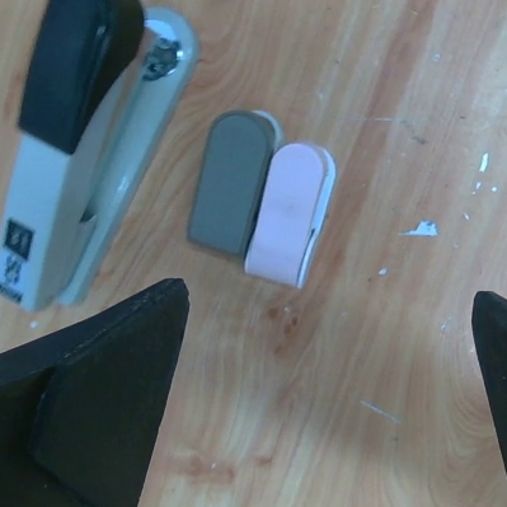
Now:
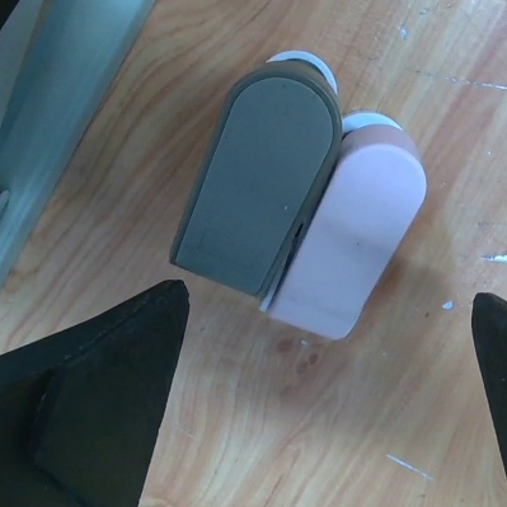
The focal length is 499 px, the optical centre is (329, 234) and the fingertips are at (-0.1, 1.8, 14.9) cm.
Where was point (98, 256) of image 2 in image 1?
[149, 258]
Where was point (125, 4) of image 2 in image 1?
[161, 102]
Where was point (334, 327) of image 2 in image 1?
[289, 271]
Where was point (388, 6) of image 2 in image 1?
[310, 83]
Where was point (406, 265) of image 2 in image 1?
[348, 244]
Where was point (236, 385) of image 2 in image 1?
[243, 347]
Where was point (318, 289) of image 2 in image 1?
[273, 242]
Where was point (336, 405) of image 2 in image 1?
[315, 360]
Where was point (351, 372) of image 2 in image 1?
[322, 331]
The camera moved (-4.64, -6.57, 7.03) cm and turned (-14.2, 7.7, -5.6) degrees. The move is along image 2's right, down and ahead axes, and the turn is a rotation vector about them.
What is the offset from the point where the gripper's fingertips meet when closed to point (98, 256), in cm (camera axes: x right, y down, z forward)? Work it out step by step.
In image 1: (149, 258)
Lens distortion: small
Without the rotation = (149, 258) rotated by (14.2, -7.7, 5.6) degrees = (68, 108)
Disparity in y = 108 - 256 = -148 px
Pixels from centre = 108 - 234 = -126 px
Depth = (focal length * move down - pixels from centre * move ahead) / disparity = (499 * (-6.57) - (-126) * 7.03) / (-148) = (-3278.43 - (-885.78)) / (-148) = -2392.65 / (-148) = 16.2 cm
Right of the camera = (x - centre x) * depth / focal length = (98 - 329) * 16.2 / 499 = -7.5 cm
Down from the camera = (y - centre y) * depth / focal length = (256 - 234) * 16.2 / 499 = 0.7 cm
Offset = (right, down, depth) - fingertips = (-7.5, 0.7, 16.2) - (-0.1, 1.8, 14.9) = (-7.4, -1.1, 1.3) cm
Would the fingertips close on that exact spot? no
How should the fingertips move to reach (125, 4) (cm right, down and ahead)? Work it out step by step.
In image 1: (161, 102)
Lens distortion: small
Without the rotation = (161, 102) rotated by (14.2, -7.7, 5.6) degrees = (81, -79)
Disparity in y = -79 - 4 = -83 px
Pixels from centre = -79 - 234 = -313 px
Depth = (focal length * move down - pixels from centre * move ahead) / disparity = (499 * (-6.57) - (-313) * 7.03) / (-83) = (-3278.43 - (-2200.39)) / (-83) = -1078.04 / (-83) = 13.0 cm
Right of the camera = (x - centre x) * depth / focal length = (125 - 329) * 13.0 / 499 = -5.3 cm
Down from the camera = (y - centre y) * depth / focal length = (4 - 234) * 13.0 / 499 = -6.0 cm
Offset = (right, down, depth) - fingertips = (-5.3, -6.0, 13.0) - (-0.1, 1.8, 14.9) = (-5.2, -7.8, -1.9) cm
Would the fingertips close on that exact spot? no
